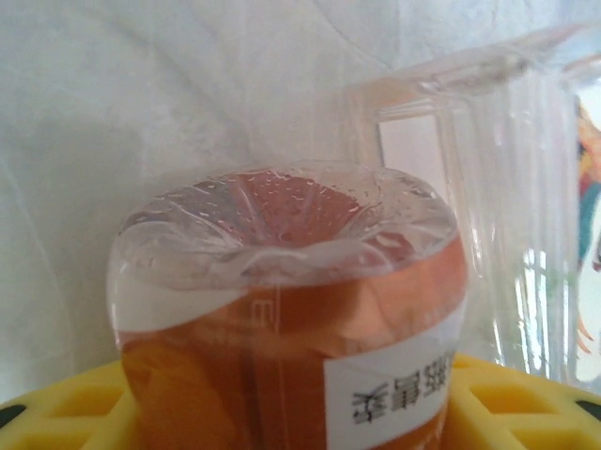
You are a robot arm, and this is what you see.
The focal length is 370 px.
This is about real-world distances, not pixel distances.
point (x=395, y=50) to point (x=131, y=126) dist: 0.089 meters
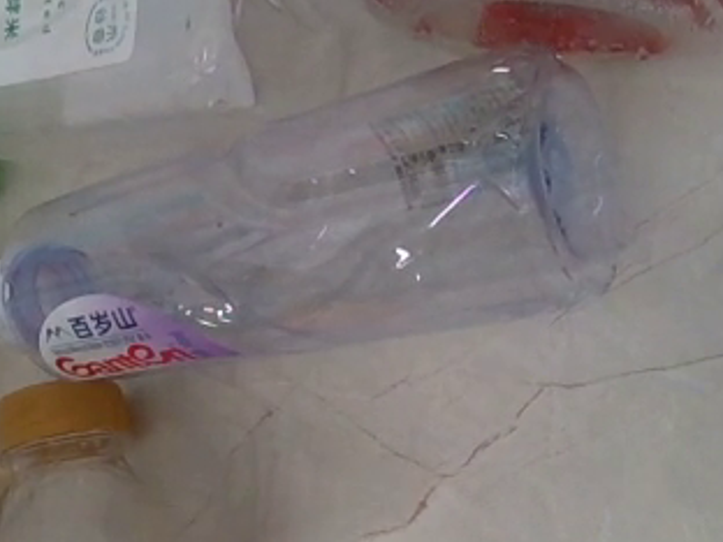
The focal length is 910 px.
point (x=422, y=415) to point (x=594, y=496) dist: 0.047 meters
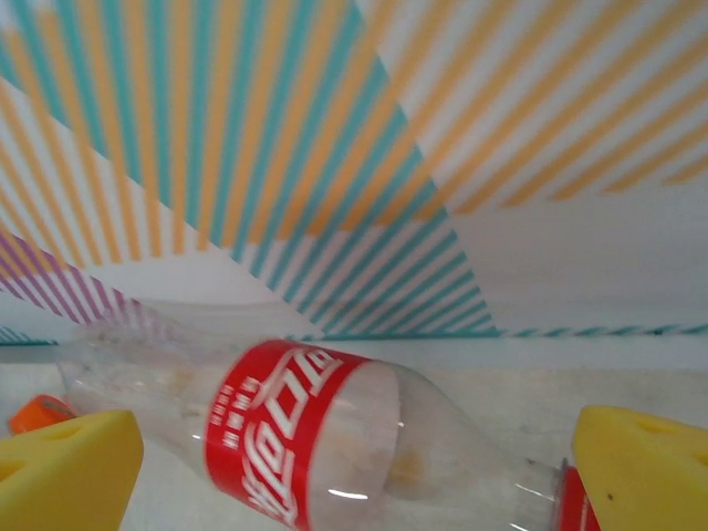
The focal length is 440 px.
point (x=349, y=202) to point (x=621, y=381) dist: 0.120 meters
